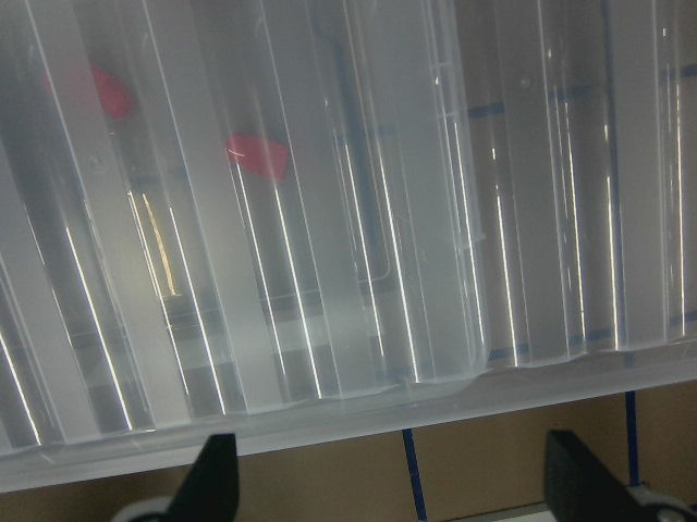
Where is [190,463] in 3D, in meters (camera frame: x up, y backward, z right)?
(-0.136, -0.331, -0.109)

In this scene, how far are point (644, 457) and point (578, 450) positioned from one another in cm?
52.4

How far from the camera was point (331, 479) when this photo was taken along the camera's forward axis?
21.30 inches

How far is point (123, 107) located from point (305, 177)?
115 millimetres

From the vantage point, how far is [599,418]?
1.762 ft

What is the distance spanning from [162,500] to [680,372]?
467 mm

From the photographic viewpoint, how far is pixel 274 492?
21.31 inches

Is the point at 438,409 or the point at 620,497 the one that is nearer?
the point at 620,497

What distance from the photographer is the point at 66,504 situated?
535 millimetres

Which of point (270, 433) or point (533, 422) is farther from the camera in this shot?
point (533, 422)

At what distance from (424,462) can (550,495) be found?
0.428 m

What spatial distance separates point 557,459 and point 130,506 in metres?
0.537

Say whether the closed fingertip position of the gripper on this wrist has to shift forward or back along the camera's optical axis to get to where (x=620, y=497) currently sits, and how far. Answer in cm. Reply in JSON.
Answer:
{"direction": "back", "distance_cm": 4.9}

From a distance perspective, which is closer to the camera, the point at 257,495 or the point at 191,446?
the point at 191,446

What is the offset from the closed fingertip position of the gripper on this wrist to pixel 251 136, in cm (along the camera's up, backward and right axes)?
(13.4, -14.6, -7.4)

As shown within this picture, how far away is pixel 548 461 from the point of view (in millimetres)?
143

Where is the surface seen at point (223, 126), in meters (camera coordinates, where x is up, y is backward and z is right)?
(0.079, -0.304, -0.079)

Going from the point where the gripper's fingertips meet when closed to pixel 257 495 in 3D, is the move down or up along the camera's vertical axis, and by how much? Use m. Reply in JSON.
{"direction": "down", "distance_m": 0.196}

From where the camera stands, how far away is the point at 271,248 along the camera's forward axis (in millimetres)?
320

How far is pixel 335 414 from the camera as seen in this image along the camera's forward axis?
0.329 m

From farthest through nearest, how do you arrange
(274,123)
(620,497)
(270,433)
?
1. (270,433)
2. (274,123)
3. (620,497)

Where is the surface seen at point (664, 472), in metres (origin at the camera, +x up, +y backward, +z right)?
(-0.240, -0.558, 0.345)

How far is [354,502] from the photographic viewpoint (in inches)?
21.63

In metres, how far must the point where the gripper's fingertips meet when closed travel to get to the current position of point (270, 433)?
0.190

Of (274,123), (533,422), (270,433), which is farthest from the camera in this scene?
(533,422)

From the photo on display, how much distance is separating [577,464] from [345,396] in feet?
0.733

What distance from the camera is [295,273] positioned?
0.324 m
